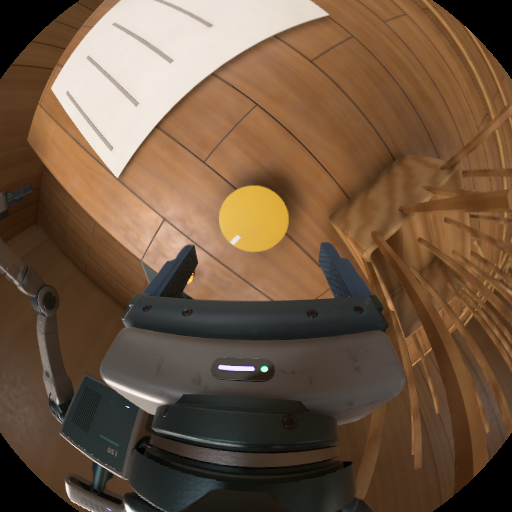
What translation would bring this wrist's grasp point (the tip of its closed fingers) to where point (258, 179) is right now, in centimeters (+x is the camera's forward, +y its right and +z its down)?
(10.3, 0.3, -11.3)

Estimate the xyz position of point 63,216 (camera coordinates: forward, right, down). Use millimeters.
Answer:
(1013, -1725, -354)

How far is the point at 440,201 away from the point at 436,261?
0.379 m

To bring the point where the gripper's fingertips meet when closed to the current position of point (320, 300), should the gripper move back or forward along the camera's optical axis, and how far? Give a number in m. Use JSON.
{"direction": "back", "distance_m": 0.089}

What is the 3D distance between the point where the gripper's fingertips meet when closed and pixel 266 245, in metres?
0.114

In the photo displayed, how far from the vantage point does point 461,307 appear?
44.1 centimetres

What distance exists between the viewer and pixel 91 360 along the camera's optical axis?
3.030 ft

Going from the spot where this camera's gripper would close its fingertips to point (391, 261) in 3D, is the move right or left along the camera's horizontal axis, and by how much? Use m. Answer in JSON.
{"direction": "right", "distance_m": 0.096}

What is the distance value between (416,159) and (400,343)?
0.274 meters

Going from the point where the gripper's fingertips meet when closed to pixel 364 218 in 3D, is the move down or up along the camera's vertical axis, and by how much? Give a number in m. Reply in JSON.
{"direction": "up", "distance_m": 0.046}

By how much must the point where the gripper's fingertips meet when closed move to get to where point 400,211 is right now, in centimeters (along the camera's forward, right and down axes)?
(0.2, 16.5, -4.8)

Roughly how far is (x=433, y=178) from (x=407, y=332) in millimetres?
301

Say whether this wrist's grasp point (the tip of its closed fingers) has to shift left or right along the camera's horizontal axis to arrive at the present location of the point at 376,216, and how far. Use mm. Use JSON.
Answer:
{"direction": "right", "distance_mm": 149}

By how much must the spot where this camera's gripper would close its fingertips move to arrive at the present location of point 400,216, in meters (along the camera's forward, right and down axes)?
(0.000, 0.161, -0.042)

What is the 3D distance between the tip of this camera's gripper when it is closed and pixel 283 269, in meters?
0.189

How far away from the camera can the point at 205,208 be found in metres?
0.290

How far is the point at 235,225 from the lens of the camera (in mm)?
262

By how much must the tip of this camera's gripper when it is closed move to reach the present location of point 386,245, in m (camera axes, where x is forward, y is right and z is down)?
(-0.029, 0.112, -0.006)

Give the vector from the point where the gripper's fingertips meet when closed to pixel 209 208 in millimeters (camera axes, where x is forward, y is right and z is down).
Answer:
(126, -76, -74)

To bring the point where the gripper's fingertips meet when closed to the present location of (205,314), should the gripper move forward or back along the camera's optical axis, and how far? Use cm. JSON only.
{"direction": "back", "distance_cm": 9.3}
